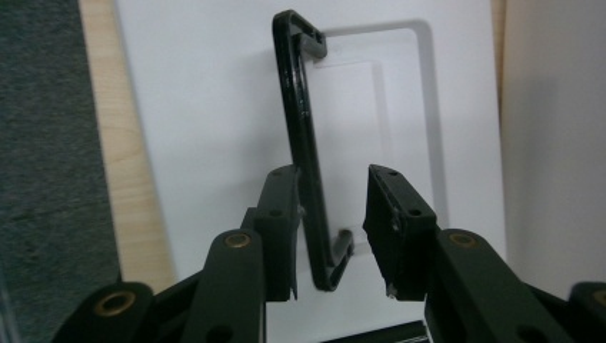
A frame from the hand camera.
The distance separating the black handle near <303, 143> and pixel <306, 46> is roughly 3.8 centimetres.
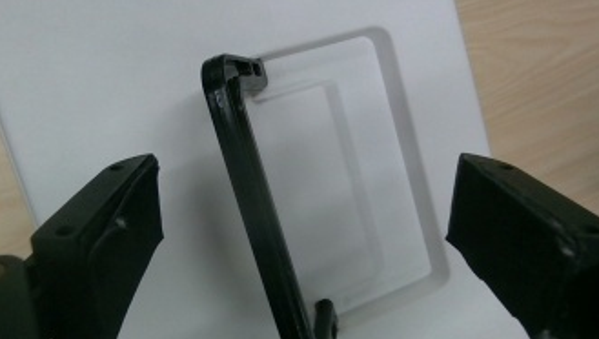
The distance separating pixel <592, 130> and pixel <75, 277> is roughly 44.8 centimetres.
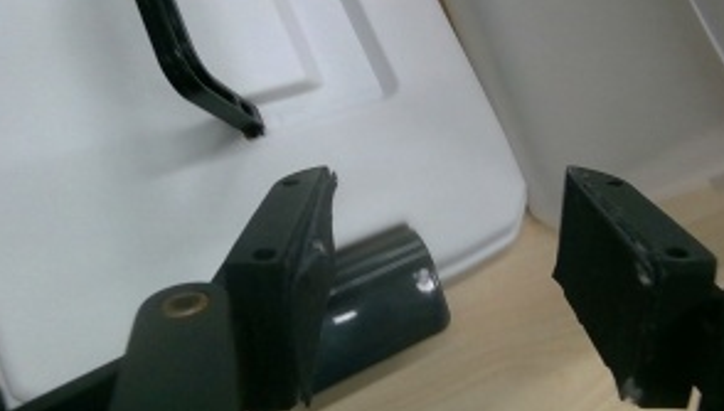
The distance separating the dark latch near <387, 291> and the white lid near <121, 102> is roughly 10.5 centimetres.
